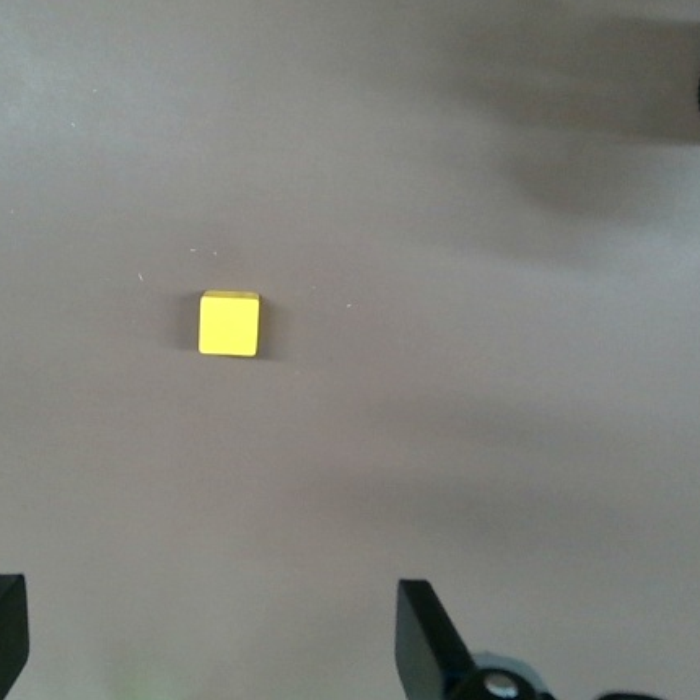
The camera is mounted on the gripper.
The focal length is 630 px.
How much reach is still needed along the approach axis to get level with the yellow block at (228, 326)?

382mm.

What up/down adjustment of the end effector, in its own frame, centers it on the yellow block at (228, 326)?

49mm up.

